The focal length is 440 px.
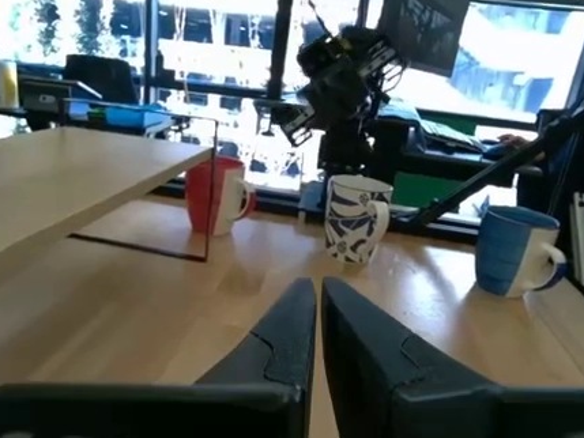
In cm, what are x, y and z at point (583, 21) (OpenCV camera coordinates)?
(194.0, -132.3, 298.8)

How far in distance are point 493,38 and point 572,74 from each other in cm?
59.4

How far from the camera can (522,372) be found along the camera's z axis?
427 millimetres

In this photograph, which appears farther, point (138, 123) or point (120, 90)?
point (120, 90)

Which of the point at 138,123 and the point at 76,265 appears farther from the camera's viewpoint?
the point at 138,123

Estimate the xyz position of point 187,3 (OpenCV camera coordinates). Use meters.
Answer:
(-0.731, -1.500, 3.009)

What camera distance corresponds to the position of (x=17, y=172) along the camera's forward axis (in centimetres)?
33.2

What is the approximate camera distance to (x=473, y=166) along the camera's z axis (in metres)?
1.180

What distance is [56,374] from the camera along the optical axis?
0.340 m

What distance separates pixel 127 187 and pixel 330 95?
32.8cm

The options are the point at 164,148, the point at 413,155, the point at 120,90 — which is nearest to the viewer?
the point at 164,148

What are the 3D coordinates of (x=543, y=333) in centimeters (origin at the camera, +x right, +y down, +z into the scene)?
(28.3, 13.0, 50.6)

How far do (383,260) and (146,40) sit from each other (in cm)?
299.0

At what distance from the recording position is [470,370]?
0.206 ft

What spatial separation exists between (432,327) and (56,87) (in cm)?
202.6

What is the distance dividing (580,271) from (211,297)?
0.548 metres

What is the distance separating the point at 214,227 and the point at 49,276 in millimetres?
230

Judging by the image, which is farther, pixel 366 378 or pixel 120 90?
pixel 120 90

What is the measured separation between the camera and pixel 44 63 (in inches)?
116.51

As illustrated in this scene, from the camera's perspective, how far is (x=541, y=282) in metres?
0.571

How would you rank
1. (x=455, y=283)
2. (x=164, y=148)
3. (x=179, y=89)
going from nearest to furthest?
1. (x=164, y=148)
2. (x=455, y=283)
3. (x=179, y=89)

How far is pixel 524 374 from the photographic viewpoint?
0.426 meters

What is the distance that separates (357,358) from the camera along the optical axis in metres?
0.073
